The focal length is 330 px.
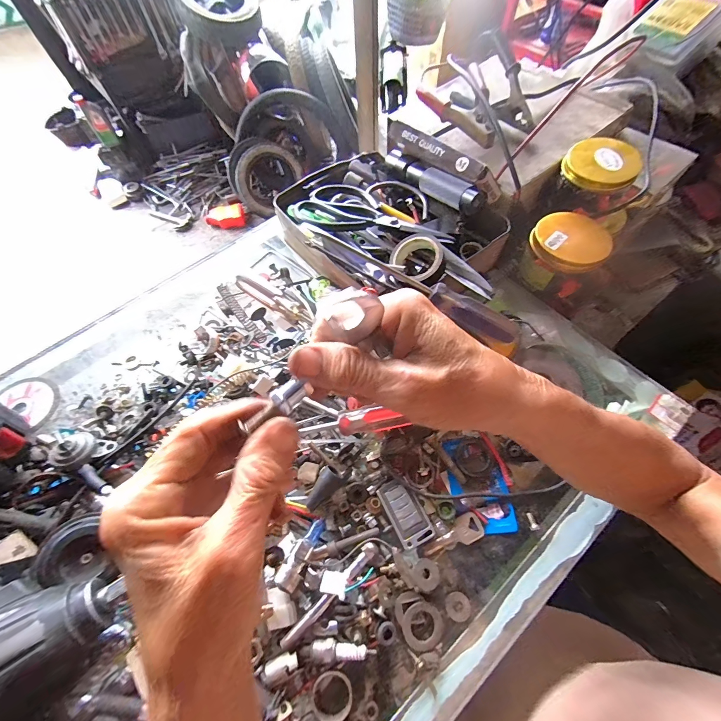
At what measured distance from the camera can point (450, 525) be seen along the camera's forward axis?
0.985ft

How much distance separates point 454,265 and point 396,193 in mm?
151

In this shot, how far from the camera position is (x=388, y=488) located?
309mm

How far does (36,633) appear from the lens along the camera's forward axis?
0.214 metres

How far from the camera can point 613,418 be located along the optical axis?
21.4 cm

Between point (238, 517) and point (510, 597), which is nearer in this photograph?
point (238, 517)

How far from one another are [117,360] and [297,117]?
2227mm

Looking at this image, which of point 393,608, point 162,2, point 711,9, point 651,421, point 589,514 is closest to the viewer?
point 393,608

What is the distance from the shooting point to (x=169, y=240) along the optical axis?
190.2cm

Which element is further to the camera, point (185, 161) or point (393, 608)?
point (185, 161)

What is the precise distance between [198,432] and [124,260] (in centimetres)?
222.6

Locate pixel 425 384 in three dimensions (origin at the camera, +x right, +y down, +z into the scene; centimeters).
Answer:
(2.9, 1.1, 14.9)

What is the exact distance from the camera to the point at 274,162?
6.523 feet

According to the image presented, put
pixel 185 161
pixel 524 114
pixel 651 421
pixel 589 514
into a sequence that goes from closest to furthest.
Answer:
pixel 589 514 < pixel 651 421 < pixel 524 114 < pixel 185 161

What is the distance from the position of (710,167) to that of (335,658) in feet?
3.198

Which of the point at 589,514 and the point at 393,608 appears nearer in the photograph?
the point at 393,608

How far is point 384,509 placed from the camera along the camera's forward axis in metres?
0.306

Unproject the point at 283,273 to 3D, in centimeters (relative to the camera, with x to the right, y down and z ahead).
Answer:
(-9.9, -11.2, 42.4)

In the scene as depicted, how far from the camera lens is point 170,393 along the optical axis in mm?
366

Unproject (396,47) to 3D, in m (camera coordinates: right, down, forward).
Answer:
(0.223, -1.934, 2.036)

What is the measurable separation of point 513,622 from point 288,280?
16.52 inches

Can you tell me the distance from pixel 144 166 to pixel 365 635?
275.6 centimetres

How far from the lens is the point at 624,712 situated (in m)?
0.227
